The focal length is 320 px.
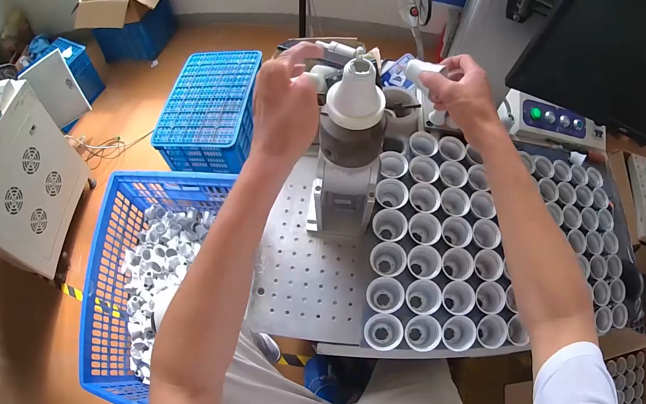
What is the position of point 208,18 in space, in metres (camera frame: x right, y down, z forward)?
(-1.002, -1.446, 2.150)

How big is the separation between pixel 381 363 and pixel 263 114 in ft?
1.996

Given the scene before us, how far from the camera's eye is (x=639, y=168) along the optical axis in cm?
108.9

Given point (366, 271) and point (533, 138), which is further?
point (533, 138)

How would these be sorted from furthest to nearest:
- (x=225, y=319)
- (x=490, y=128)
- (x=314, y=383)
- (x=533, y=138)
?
(x=314, y=383) → (x=533, y=138) → (x=490, y=128) → (x=225, y=319)

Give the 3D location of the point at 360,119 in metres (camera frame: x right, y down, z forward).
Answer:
(0.037, -0.083, 0.310)

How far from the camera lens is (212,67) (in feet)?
4.692

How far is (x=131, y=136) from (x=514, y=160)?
79.71 inches

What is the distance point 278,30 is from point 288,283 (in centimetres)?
214.4

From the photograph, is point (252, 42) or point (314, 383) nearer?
point (314, 383)

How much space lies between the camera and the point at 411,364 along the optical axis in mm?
572

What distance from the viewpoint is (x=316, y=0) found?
4.803 feet

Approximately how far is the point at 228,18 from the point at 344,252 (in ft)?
7.652

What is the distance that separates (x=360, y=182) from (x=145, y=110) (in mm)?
1943

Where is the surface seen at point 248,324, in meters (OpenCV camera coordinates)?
(-0.125, 0.196, 0.475)

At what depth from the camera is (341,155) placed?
1.201ft

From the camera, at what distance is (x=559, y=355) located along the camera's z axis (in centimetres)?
21.2

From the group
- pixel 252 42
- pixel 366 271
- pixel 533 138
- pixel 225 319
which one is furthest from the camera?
pixel 252 42

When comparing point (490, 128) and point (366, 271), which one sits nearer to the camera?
point (490, 128)

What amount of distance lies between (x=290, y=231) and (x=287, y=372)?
94.1 cm

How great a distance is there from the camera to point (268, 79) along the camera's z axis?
9.43 inches

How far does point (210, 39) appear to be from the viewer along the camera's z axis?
86.92 inches

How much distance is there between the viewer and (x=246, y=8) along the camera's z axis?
79.12 inches
